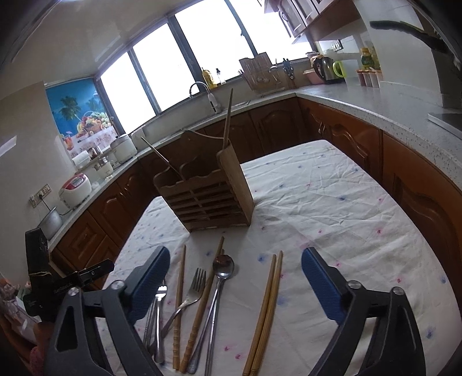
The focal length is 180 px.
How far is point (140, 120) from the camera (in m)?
1.927
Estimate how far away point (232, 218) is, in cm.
31.5
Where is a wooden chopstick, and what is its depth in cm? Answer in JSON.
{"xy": [177, 324], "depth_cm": 19.3}
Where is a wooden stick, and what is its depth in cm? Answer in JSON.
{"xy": [263, 308], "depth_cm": 18.0}
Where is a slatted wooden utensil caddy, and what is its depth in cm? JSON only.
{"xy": [207, 192], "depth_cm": 29.0}
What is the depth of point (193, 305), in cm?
21.7
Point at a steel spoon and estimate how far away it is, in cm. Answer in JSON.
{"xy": [223, 264], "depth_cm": 24.0}
